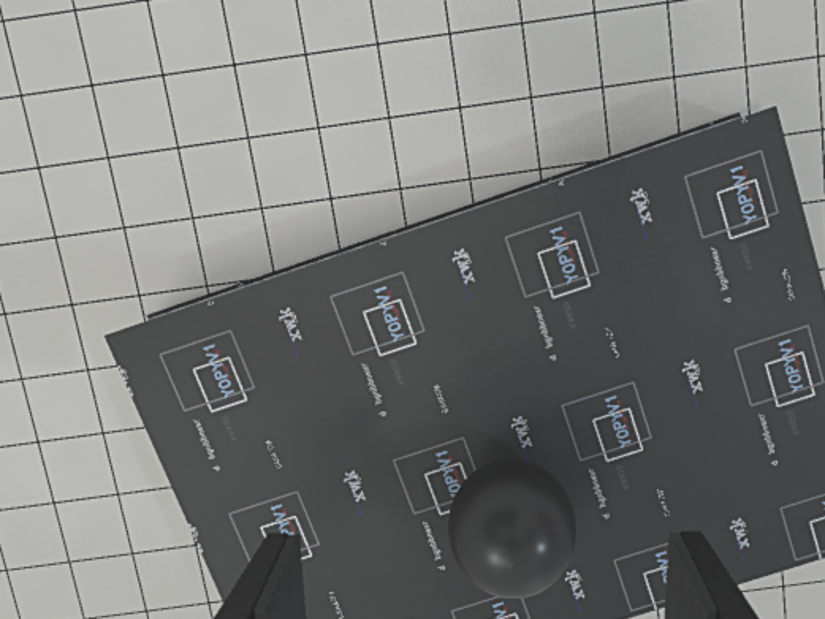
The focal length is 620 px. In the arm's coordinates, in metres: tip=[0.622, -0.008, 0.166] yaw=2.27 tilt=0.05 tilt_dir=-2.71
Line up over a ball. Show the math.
Ball: pixel (512, 529)
Spot straight below the gripper: (479, 431)
Error right in the image ≈ 0.008 m
Error up in the image ≈ -0.012 m
Image right, in the arm's axes = (cos(yaw), sin(yaw)) = (cos(2.27), sin(2.27)) = (-0.644, 0.765)
Image up, in the arm's axes = (-sin(yaw), cos(yaw)) = (-0.765, -0.644)
Move = error right · image right + error up · image up = 0.008 · (-0.644, 0.765) + (-0.012) · (-0.765, -0.644) = (0.004, 0.014) m
Target = tip + move = (0.622, -0.008) + (0.004, 0.014) = (0.626, 0.006) m
Length of the move = √(0.004² + 0.014²) = 0.015 m
Lined up to begin with (within 0.02 m)? 0.015 < 0.02, so yes
